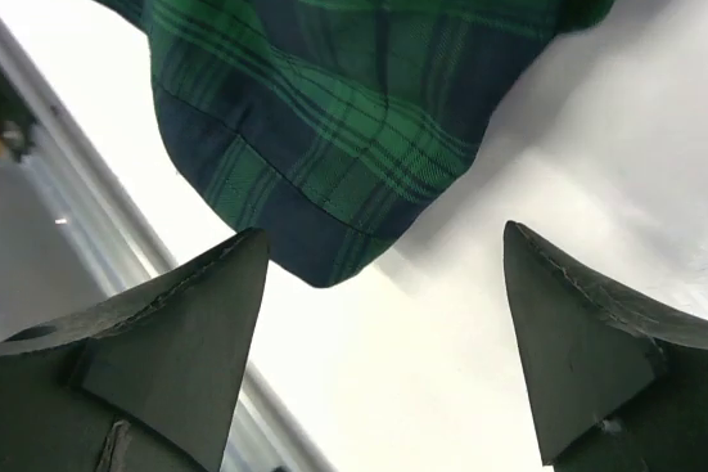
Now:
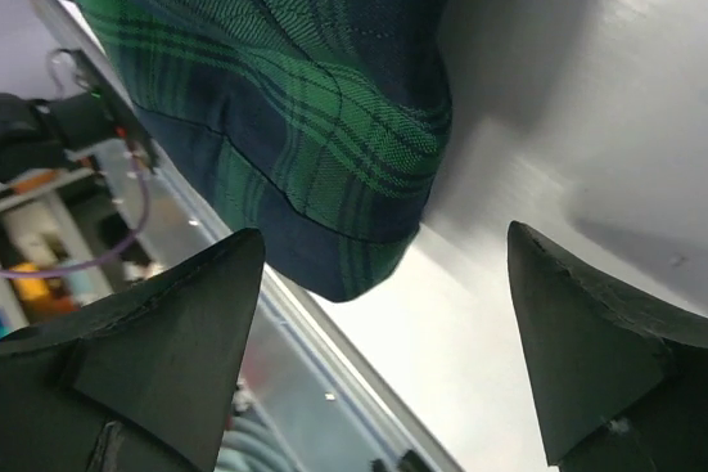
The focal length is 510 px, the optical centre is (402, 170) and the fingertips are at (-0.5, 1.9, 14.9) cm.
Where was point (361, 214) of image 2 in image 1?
[379, 213]
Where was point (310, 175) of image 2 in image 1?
[336, 177]
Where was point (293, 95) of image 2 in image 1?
[334, 115]
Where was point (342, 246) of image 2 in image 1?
[347, 237]
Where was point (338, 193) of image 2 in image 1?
[363, 194]
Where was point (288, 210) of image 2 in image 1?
[303, 203]
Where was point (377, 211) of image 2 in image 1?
[392, 212]
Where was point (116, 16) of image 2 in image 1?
[186, 13]
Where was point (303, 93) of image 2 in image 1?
[345, 115]
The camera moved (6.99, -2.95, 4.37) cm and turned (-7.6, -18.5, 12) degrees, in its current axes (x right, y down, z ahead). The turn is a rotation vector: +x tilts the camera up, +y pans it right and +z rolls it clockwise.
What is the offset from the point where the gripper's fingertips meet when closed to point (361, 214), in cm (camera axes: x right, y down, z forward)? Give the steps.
Match in image 1: (379, 213)
Lens distortion: small
Corrected for the turn = (379, 213) rotated by (7.6, 18.5, -12) degrees = (549, 132)
Parallax in x = 549 - 361 = 188 px
Pixels from centre = 549 - 402 = 147 px
Depth = (focal length × move right - pixels from centre × move ahead) / parallax = (510 × 6.99 - 147 × 4.37) / 188 = (3564.9 - 642.39) / 188 = 2922.51 / 188 = 15.5 cm
Right of the camera = (x - centre x) × depth / focal length = (361 - 402) × 15.5 / 510 = -1.2 cm
Down from the camera = (y - centre y) × depth / focal length = (214 - 170) × 15.5 / 510 = 1.3 cm
Offset = (right, down, depth) - fingertips = (-1.2, 1.3, 15.5) - (-0.5, 1.9, 14.9) = (-0.7, -0.6, 0.6) cm
Is that point where the fingertips would close? maybe
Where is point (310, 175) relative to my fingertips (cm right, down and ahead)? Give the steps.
Match in image 1: (336, 177)
Lens distortion: small
Corrected for the turn = (336, 177) rotated by (7.6, 18.5, -12) degrees = (497, 105)
Parallax in x = 497 - 310 = 187 px
Pixels from centre = 497 - 402 = 95 px
Depth = (focal length × move right - pixels from centre × move ahead) / parallax = (510 × 6.99 - 95 × 4.37) / 187 = (3564.9 - 415.15) / 187 = 3149.75 / 187 = 16.8 cm
Right of the camera = (x - centre x) × depth / focal length = (310 - 402) × 16.8 / 510 = -3.0 cm
Down from the camera = (y - centre y) × depth / focal length = (175 - 170) × 16.8 / 510 = 0.2 cm
Offset = (right, down, depth) - fingertips = (-3.0, 0.2, 16.8) - (-0.5, 1.9, 14.9) = (-2.5, -1.7, 1.9) cm
Is that point where the fingertips would close? no
